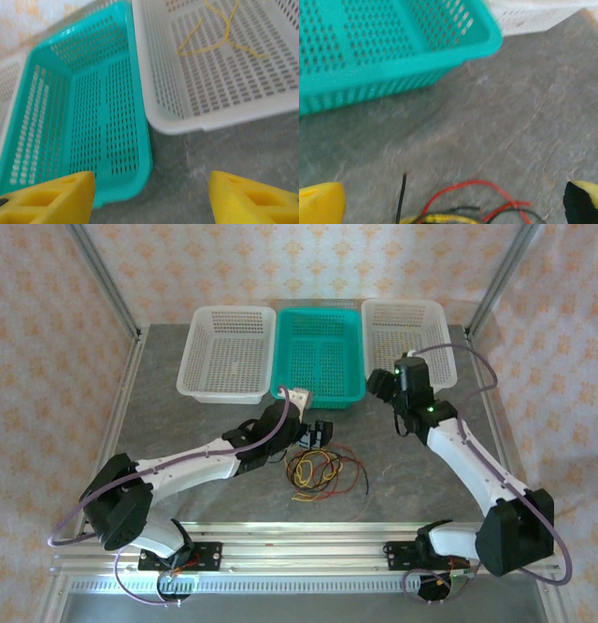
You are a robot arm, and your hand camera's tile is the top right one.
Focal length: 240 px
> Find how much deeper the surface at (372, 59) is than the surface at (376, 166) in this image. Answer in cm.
5.1 cm
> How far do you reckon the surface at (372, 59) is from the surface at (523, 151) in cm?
22.5 cm
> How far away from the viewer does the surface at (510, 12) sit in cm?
28.8 cm
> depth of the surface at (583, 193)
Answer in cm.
8.0 cm
